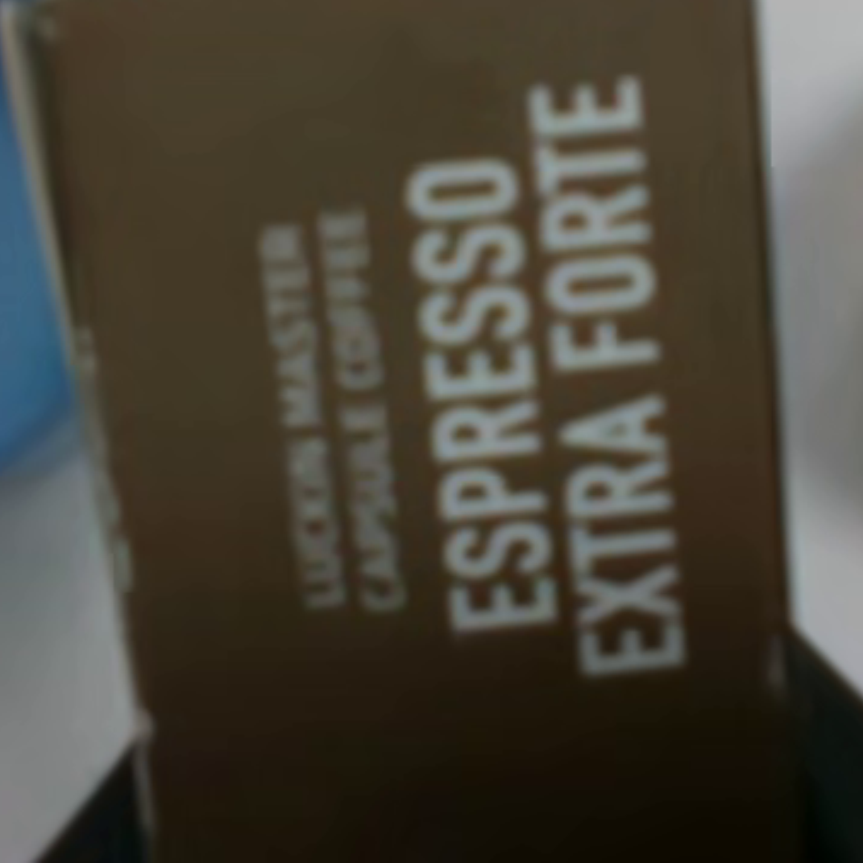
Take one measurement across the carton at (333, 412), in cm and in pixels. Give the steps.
Real span ≈ 3.5 cm
Endpoints: (88, 427), (778, 386)
Span in the image = √((778 - 88)² + (427 - 386)²) = 691 px
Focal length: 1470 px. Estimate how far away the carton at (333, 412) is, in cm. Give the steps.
Depth = focal length × real span / span in the image = 1470 × 3.5 / 691 = 7.4 cm
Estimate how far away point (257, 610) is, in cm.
7.6
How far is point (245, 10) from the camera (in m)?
0.070
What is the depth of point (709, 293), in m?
0.074
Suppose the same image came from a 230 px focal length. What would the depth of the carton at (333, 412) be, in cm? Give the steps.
Depth = focal length × real span / span in the image = 230 × 3.5 / 691 = 1.2 cm
